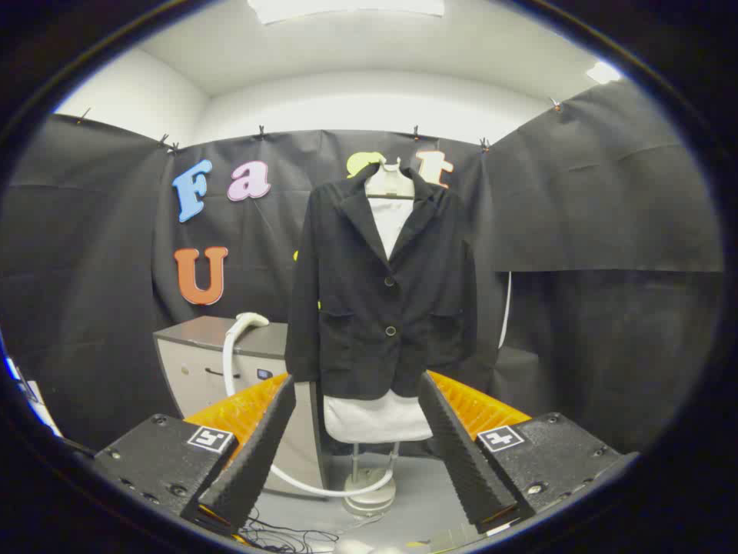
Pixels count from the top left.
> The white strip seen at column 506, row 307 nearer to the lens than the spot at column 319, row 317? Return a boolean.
false
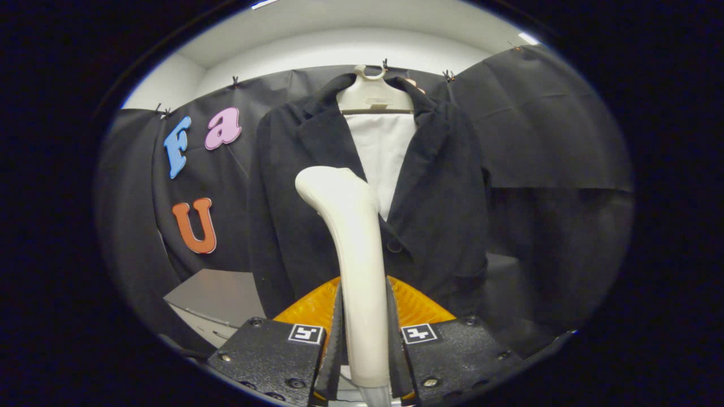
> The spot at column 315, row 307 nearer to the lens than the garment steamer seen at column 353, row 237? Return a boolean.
true
